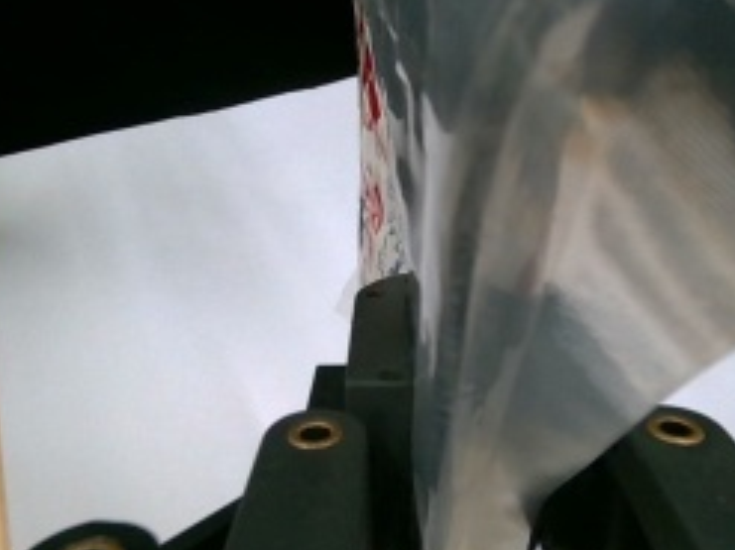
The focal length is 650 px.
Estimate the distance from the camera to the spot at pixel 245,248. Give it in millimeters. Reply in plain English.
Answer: 503 millimeters.
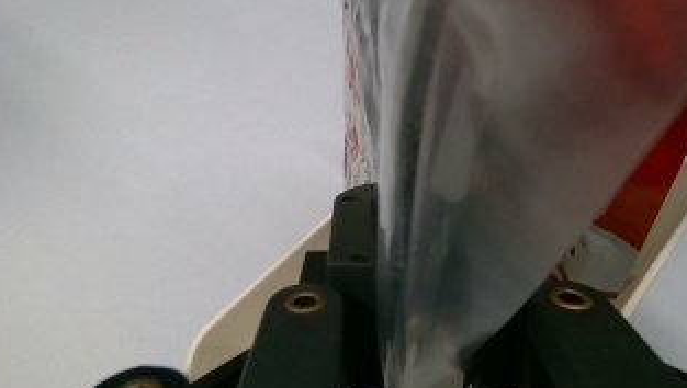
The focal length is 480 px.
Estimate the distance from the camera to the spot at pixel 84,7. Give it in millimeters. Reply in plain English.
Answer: 515 millimeters.
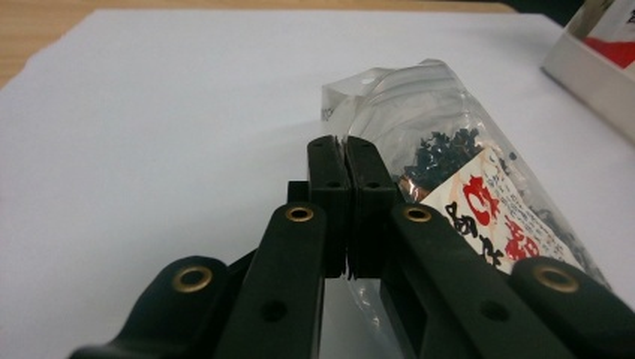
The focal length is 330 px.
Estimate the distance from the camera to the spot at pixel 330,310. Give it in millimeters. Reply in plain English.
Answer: 165 millimeters.
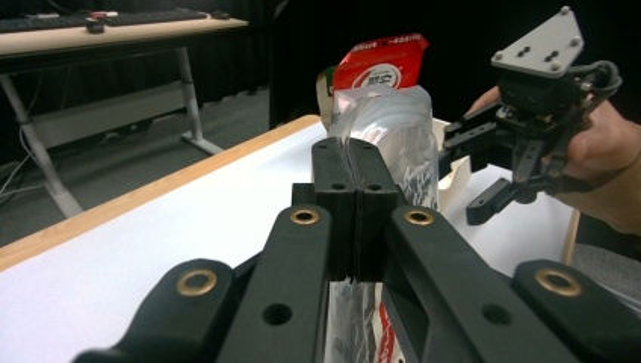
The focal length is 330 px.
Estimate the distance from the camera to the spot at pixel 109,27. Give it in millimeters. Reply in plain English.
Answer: 1244 millimeters.
